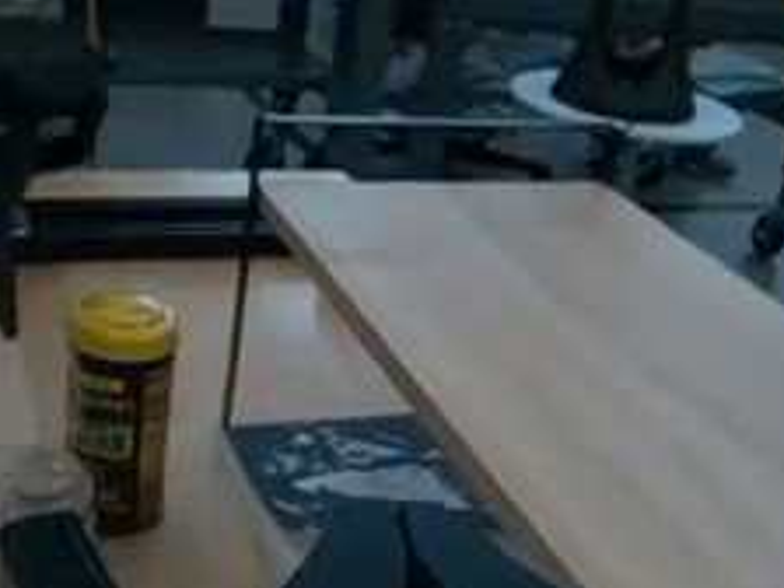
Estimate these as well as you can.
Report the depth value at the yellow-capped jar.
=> 51.1 centimetres or so.
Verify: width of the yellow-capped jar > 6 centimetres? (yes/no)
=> no
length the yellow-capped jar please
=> I make the yellow-capped jar about 11.6 centimetres.
